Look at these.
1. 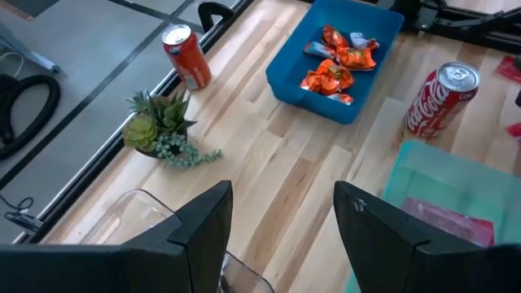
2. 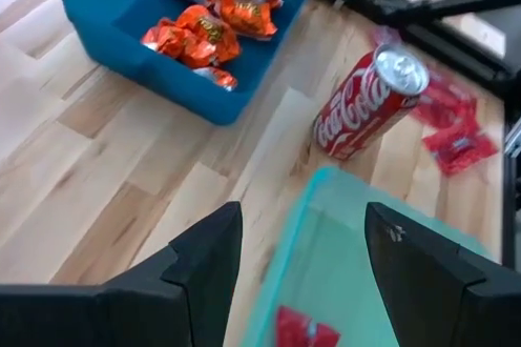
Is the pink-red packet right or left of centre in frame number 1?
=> right
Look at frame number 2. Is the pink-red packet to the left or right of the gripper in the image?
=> right
